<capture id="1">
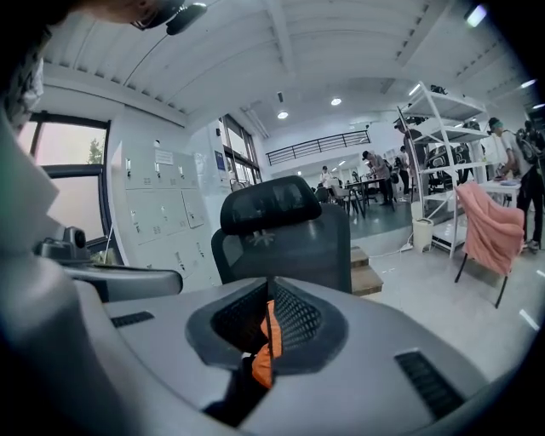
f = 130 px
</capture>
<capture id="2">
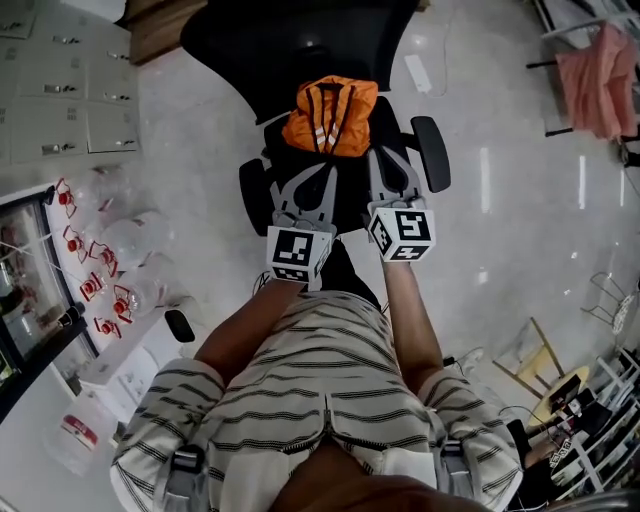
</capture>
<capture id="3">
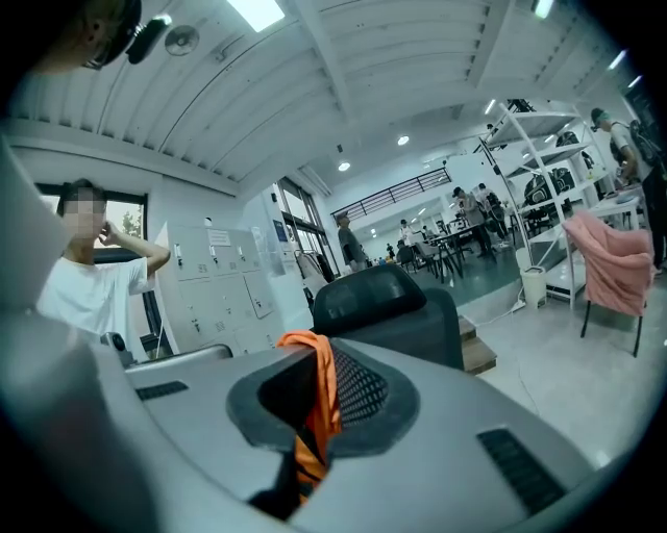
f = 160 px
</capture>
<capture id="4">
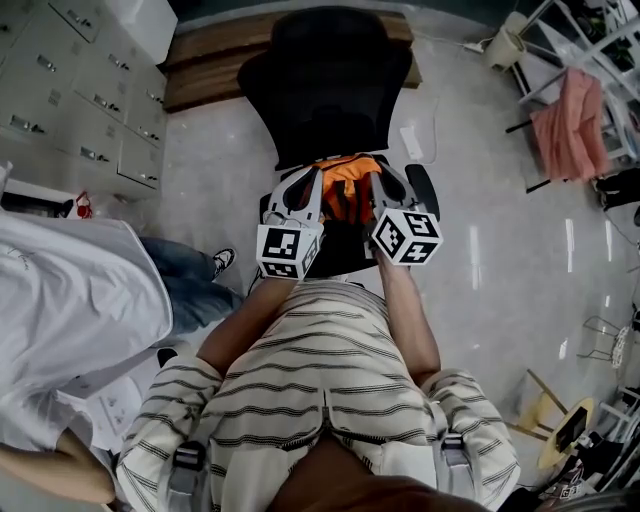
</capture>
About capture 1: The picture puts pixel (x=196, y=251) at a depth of 1.31 meters.
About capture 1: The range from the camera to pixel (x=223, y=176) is 2.82 meters.
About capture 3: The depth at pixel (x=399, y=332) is 0.46 meters.
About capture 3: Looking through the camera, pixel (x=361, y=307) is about 0.48 meters away.
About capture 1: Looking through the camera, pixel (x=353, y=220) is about 2.37 meters away.
